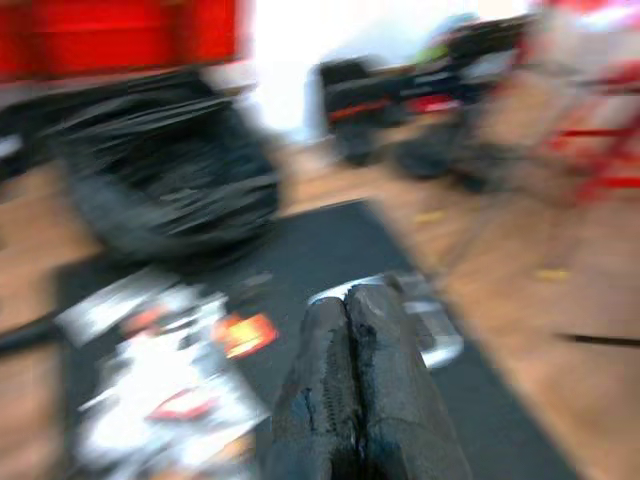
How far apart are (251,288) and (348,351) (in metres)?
0.95

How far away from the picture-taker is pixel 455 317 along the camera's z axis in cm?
106.4

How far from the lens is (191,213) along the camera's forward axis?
0.90 meters

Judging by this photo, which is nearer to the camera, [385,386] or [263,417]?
[385,386]

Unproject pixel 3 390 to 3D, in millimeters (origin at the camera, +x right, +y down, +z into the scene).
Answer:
(-637, 297, 805)

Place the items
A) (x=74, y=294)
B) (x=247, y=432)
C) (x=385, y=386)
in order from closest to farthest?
1. (x=385, y=386)
2. (x=247, y=432)
3. (x=74, y=294)

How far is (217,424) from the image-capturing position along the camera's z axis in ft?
2.59

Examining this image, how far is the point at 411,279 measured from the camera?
112.1 centimetres

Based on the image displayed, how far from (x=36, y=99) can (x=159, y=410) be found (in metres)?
0.74

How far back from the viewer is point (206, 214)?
91.5 centimetres

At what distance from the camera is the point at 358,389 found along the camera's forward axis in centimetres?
6.7

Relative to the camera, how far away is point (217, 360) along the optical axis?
0.88 meters

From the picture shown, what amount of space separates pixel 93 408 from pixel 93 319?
197 millimetres

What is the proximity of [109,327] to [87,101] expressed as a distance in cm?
52.2

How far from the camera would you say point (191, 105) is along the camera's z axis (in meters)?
1.00

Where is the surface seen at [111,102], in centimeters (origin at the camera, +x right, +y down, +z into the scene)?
(-50.0, -32.4, 94.7)

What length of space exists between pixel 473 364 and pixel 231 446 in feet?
1.91

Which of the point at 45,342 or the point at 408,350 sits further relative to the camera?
the point at 45,342

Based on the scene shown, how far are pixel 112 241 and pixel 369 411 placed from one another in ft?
2.91

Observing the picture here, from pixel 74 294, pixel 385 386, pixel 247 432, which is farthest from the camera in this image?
pixel 74 294

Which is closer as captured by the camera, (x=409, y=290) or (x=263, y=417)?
(x=263, y=417)

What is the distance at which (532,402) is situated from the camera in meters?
0.94

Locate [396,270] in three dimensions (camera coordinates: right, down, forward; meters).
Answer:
(0.200, 0.084, 1.136)
